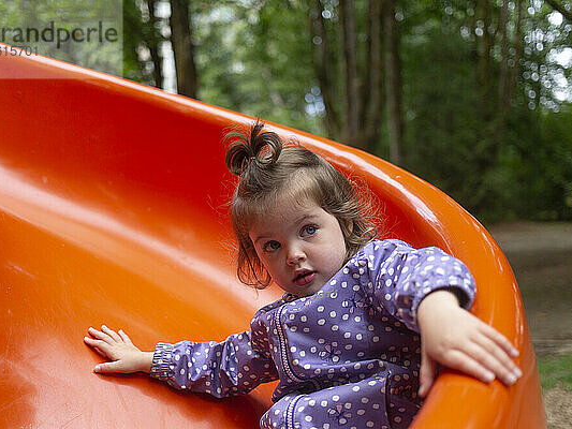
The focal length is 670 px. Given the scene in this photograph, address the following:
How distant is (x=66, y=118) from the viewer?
173 centimetres

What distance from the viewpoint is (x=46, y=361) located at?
44.5 inches

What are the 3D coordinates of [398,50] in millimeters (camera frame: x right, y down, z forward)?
(837, -1216, 4945)

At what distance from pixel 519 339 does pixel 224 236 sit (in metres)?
0.97

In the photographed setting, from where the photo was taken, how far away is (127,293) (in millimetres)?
1404

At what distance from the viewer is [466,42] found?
556cm

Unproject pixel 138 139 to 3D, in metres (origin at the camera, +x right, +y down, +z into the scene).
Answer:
(-0.38, -0.20, 1.74)

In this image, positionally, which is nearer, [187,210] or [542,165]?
[187,210]

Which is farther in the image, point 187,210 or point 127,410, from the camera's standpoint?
point 187,210

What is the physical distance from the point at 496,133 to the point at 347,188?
4.05 m

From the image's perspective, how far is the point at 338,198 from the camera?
1035mm

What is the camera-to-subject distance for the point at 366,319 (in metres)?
0.92

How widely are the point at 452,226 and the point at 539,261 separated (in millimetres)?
2092

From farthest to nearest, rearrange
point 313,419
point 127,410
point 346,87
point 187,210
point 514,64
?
point 346,87, point 514,64, point 187,210, point 127,410, point 313,419

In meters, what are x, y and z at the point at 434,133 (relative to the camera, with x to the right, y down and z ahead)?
(1.31, -0.72, 5.90)

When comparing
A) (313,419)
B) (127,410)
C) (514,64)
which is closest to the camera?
(313,419)

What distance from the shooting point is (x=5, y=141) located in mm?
1707

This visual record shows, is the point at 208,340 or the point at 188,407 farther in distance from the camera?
the point at 208,340

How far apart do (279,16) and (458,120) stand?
2.02m

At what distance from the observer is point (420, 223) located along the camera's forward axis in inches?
46.7

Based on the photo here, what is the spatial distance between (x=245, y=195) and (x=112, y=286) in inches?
21.2

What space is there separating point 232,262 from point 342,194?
1.84 feet

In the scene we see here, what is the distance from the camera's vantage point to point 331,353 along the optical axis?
3.09 ft
